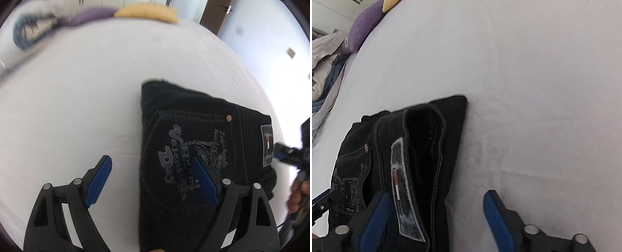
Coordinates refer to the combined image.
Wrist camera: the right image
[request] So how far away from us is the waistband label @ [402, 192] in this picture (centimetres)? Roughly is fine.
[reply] 12
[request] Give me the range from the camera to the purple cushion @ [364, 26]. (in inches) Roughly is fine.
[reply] 31
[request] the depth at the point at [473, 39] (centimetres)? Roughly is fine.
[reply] 20
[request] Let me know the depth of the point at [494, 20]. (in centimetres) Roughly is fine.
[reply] 18
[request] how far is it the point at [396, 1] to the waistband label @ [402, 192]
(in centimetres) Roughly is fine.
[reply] 85
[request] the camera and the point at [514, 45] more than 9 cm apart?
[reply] Yes.
